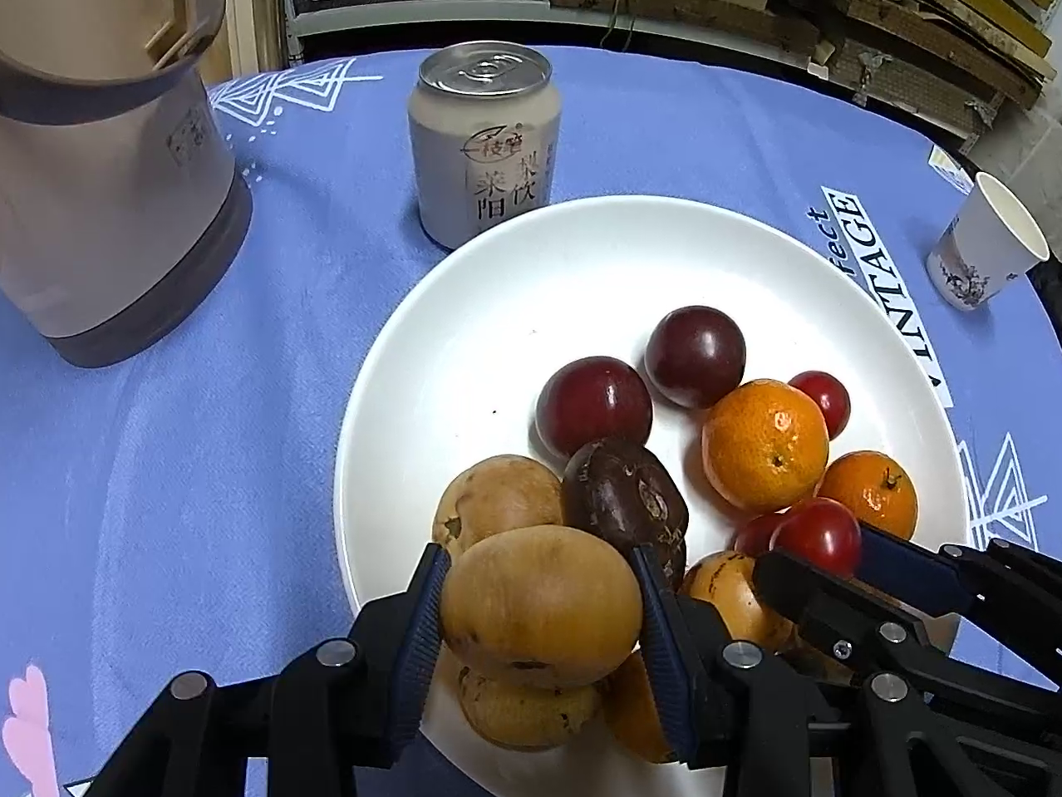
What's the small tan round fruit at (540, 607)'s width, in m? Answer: approximately 0.041 metres
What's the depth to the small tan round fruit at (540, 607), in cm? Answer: approximately 9.0 centimetres
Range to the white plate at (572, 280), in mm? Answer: approximately 215 millimetres
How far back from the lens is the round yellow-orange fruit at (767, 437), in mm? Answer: approximately 155 millimetres
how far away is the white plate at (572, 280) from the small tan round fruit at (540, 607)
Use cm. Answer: approximately 15.8 centimetres
